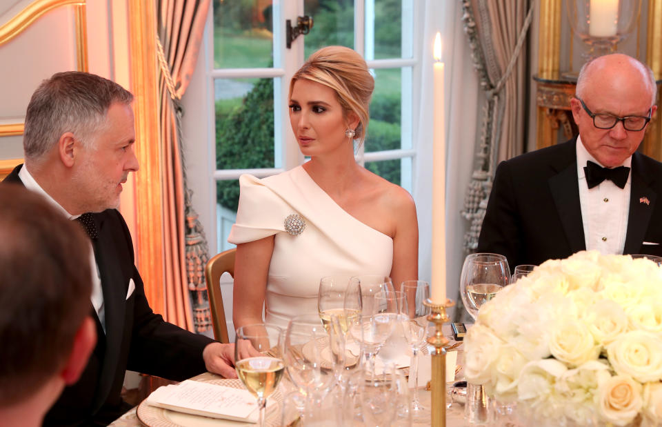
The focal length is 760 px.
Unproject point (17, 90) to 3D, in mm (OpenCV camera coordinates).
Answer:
(-1318, -516, 3211)

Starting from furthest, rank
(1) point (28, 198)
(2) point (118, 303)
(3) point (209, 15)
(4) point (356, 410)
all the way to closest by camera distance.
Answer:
1. (3) point (209, 15)
2. (2) point (118, 303)
3. (4) point (356, 410)
4. (1) point (28, 198)

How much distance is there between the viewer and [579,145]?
2832 mm

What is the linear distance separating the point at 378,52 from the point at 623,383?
3.63 m

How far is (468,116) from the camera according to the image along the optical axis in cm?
451

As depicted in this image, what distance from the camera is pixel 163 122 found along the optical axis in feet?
11.8

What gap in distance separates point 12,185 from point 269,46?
11.1 feet

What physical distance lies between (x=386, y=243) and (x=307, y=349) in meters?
1.32

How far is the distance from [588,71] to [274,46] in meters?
1.89

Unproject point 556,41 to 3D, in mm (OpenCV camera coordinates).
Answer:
(1200, -915, 4070)

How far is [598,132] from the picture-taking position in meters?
2.68

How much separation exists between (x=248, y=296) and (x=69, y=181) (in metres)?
0.76

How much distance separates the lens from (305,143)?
2654 millimetres

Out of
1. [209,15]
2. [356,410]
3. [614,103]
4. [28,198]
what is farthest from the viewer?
[209,15]

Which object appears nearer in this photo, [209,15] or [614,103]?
[614,103]

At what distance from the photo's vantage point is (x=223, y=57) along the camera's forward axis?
4.04m

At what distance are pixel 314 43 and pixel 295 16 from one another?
21 centimetres

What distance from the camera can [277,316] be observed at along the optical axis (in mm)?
2666

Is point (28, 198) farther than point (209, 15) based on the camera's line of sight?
No

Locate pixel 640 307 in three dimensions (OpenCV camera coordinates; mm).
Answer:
(465, 141, 1145)

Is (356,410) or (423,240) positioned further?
(423,240)

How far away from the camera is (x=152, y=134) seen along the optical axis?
352 centimetres

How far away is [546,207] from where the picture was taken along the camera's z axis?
2814mm
